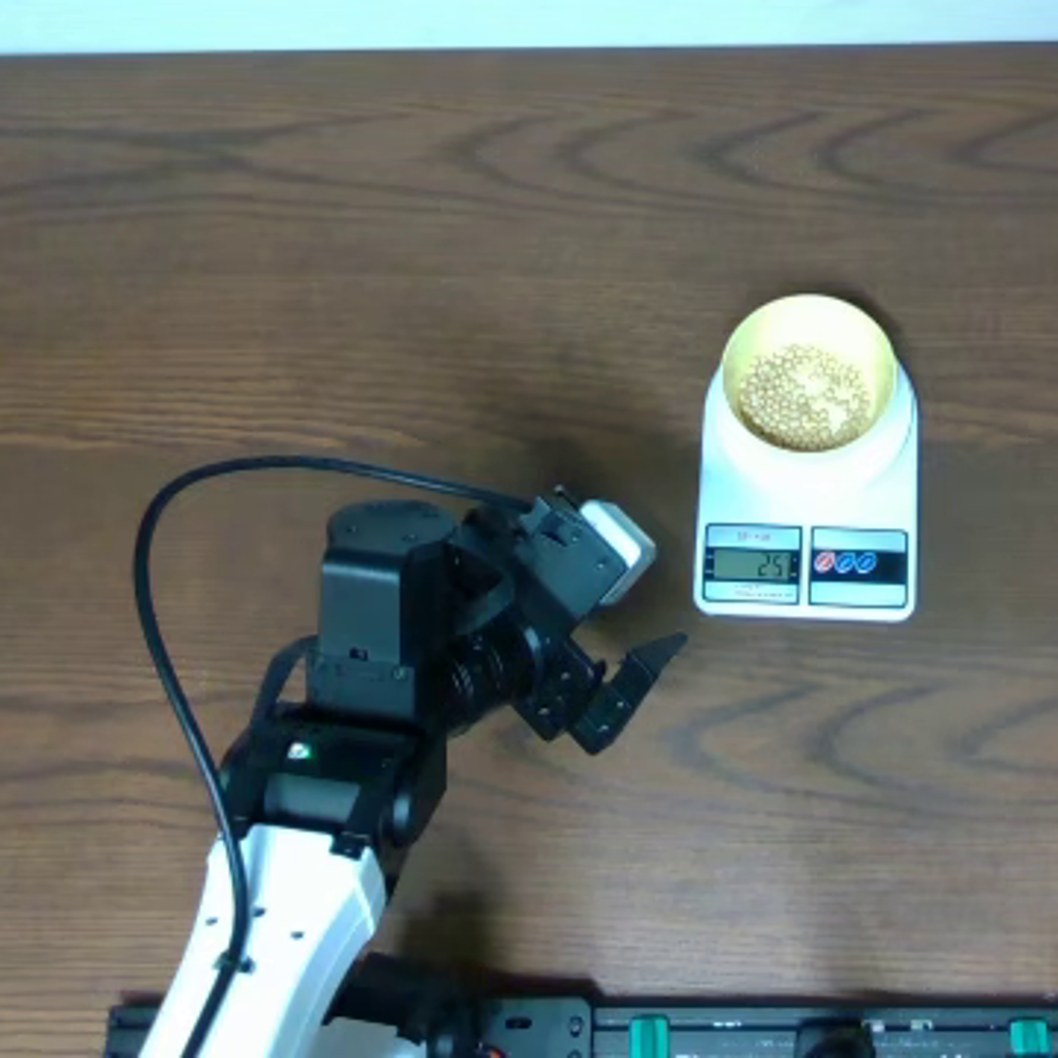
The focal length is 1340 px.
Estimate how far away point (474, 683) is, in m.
0.657
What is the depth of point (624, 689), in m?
0.712
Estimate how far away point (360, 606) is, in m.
0.582
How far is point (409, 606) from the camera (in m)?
0.598
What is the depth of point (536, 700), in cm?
71.6
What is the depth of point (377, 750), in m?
0.568
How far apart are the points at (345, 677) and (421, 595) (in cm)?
4.9
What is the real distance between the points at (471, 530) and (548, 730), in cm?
11.7
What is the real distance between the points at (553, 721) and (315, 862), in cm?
19.8
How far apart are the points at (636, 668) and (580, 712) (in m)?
0.049
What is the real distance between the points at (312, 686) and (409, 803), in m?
0.078
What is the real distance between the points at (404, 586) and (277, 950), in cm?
15.9
